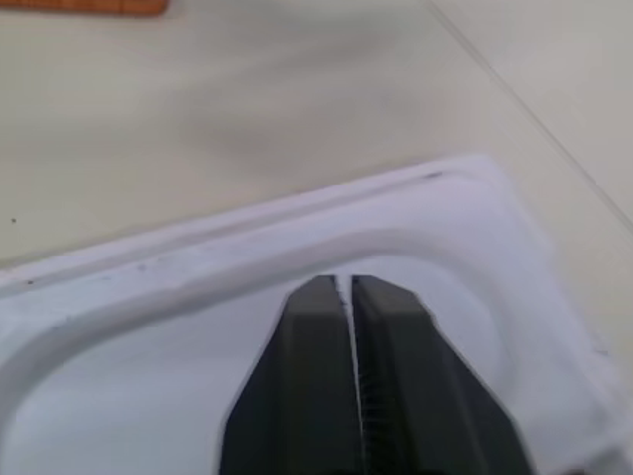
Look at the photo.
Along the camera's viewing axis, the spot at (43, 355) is 12 cm out.
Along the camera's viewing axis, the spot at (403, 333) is 7 cm out.
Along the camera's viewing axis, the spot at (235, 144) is 22 cm out.
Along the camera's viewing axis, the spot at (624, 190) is 27 cm out.
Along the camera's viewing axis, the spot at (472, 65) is 30 cm out.
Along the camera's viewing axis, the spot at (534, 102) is 30 cm out.
